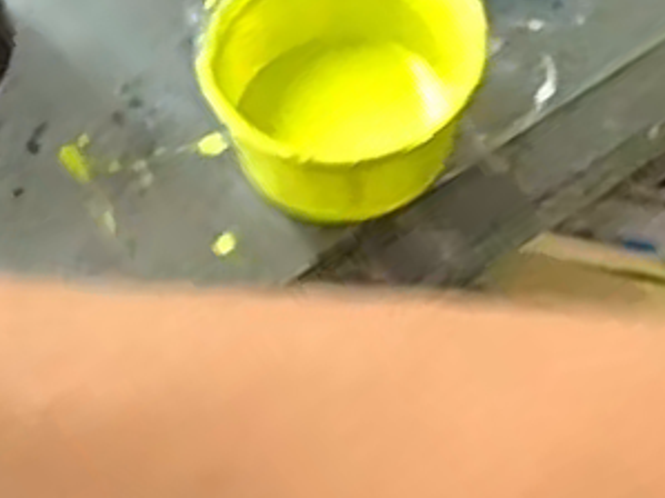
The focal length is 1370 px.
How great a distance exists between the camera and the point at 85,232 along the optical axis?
0.591m

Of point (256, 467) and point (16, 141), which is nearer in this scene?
point (256, 467)

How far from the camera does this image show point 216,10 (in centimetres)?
57.0

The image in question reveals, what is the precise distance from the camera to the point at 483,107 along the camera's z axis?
611 millimetres

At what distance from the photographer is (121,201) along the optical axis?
600 mm

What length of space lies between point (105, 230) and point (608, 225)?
26.2 centimetres

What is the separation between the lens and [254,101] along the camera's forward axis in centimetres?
60.9

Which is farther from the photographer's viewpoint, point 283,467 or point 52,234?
point 52,234

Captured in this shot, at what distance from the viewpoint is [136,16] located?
0.647m

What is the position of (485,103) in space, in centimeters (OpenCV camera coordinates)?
(6.9, -6.5, 61.3)

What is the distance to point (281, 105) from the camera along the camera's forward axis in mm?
611

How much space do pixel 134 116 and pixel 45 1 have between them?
84mm

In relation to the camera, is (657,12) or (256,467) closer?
(256,467)

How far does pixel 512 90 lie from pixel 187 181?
5.98 inches

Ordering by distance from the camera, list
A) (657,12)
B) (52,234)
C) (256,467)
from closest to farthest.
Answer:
(256,467) → (52,234) → (657,12)

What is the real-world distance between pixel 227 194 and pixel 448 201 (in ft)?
0.359

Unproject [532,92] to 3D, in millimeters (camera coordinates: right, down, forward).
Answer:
(91, -71, 622)

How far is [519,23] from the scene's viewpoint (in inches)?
25.14

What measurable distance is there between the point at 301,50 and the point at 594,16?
14.1cm

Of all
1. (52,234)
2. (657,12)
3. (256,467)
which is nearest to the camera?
(256,467)

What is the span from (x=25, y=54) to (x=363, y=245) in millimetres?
184

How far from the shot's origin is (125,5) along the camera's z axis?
25.60 inches

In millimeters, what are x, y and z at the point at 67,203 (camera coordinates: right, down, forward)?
(-116, -20, 597)
